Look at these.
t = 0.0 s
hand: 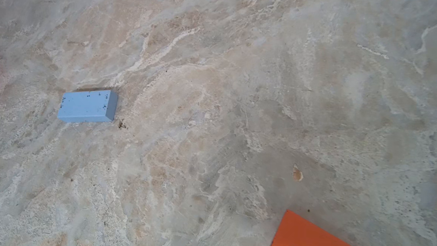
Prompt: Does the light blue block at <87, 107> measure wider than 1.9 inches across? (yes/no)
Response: no

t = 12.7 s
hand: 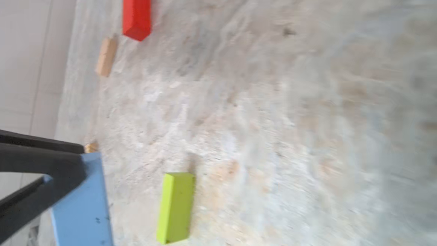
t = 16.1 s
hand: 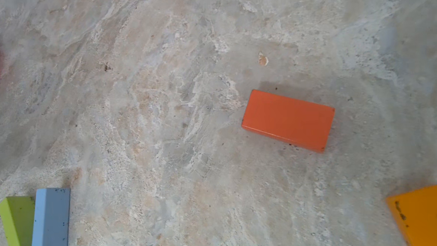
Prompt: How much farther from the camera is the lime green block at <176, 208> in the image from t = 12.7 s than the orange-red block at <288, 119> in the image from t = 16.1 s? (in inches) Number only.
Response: 2.2

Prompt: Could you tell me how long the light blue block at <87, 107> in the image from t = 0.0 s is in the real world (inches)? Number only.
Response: 2.5

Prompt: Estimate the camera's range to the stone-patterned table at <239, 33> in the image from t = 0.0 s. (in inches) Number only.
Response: 10.8

